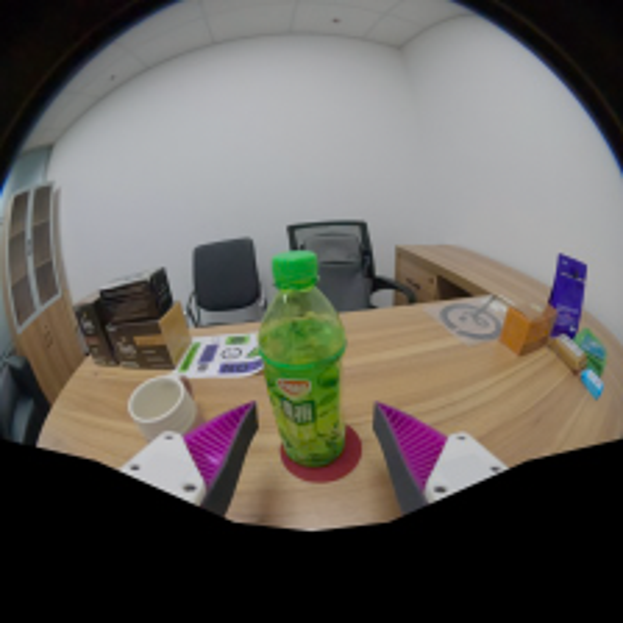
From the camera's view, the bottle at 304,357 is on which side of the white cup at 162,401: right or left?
right
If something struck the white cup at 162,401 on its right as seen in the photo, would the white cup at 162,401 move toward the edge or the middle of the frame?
the edge
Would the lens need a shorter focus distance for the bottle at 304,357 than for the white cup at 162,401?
yes
